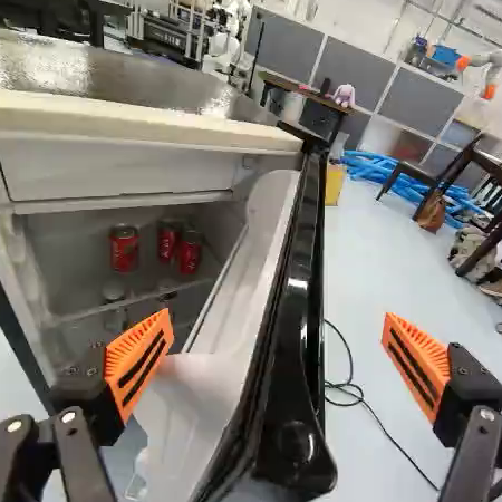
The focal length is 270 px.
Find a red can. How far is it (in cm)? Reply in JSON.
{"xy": [124, 235], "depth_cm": 57.2}
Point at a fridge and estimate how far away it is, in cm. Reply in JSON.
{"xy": [166, 127], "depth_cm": 30.4}
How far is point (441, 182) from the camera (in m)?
2.74
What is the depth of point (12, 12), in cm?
131.0
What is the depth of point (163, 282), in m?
0.67
